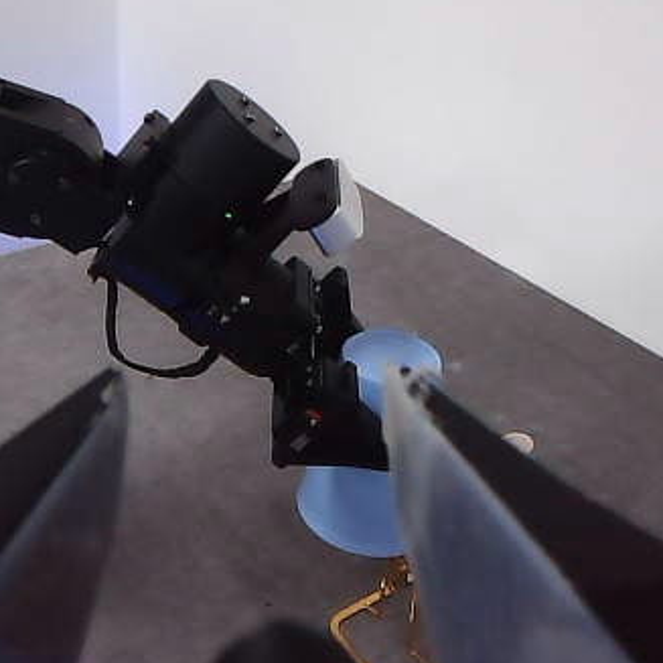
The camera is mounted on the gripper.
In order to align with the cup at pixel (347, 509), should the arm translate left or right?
Right
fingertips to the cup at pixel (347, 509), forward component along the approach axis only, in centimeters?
~31.7 centimeters
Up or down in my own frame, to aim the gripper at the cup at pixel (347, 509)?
Down
